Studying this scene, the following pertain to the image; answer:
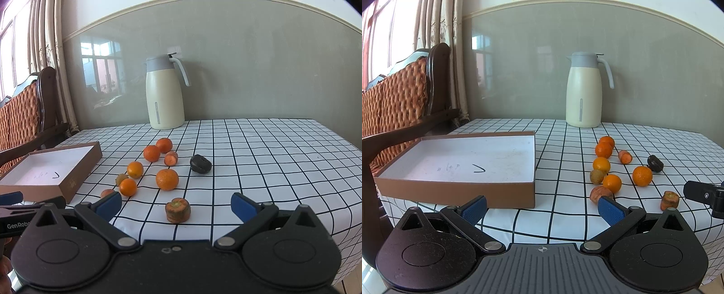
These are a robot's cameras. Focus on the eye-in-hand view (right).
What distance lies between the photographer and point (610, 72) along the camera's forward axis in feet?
1.651

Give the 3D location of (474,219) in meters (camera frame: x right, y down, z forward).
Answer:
(-0.050, 0.046, 0.110)

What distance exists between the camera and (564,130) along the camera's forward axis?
1.845 ft

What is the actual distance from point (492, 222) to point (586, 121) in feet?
1.546

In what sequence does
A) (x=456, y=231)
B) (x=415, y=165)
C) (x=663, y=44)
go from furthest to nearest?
(x=663, y=44) > (x=415, y=165) > (x=456, y=231)

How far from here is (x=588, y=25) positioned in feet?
1.746

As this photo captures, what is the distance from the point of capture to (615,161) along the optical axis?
36.2 centimetres

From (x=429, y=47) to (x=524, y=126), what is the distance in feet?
2.222

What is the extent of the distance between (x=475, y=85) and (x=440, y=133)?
287mm

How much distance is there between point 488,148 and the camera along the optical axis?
16.12 inches

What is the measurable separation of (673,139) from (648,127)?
0.443 feet

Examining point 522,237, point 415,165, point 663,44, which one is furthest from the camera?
point 663,44

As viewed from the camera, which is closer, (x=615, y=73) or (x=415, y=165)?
(x=415, y=165)

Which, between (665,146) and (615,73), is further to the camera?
(615,73)

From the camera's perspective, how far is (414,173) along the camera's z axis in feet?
1.019

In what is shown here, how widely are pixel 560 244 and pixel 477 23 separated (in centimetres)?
91.6

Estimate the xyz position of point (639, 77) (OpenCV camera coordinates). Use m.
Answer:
(0.412, -0.338, 0.582)

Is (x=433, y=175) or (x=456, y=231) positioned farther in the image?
(x=433, y=175)

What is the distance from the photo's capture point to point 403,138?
0.408 metres

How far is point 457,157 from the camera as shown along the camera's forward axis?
0.382 m

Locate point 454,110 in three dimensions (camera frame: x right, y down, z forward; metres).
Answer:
(-0.411, -0.210, 0.686)

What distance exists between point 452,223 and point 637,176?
288 millimetres

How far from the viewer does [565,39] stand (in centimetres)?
57.9
